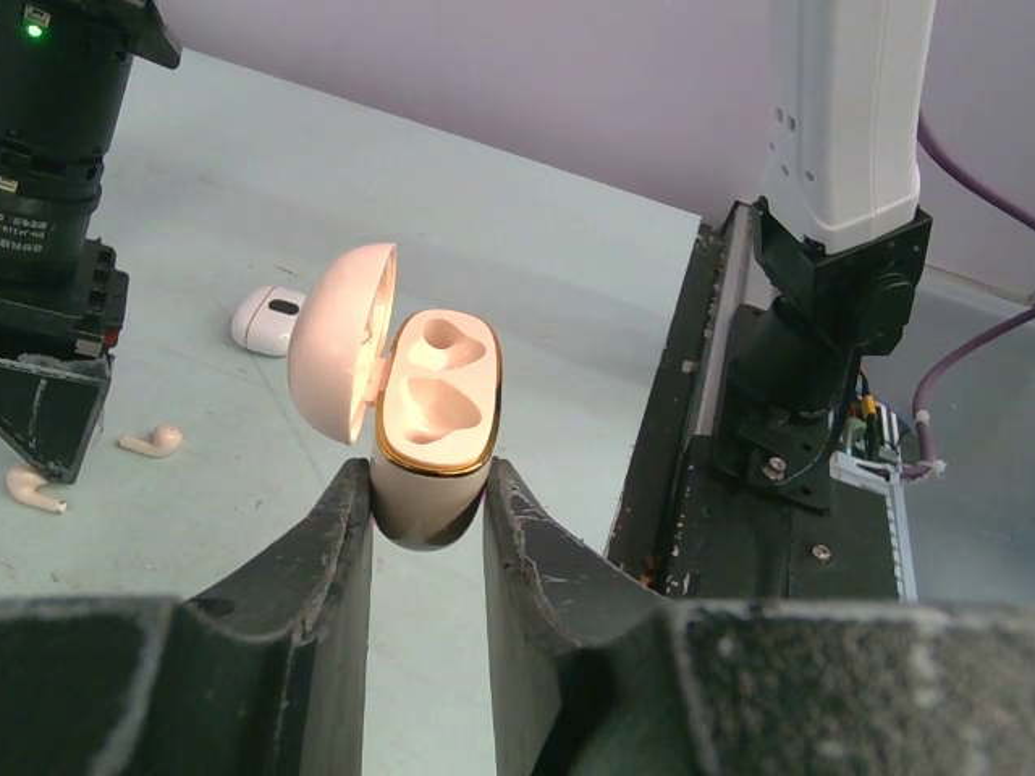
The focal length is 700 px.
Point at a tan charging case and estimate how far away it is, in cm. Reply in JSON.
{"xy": [429, 387], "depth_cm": 13.1}
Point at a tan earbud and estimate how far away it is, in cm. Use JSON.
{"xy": [25, 484], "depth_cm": 32.4}
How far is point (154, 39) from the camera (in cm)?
24.6
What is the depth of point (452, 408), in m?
0.13
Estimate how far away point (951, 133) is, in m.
0.61
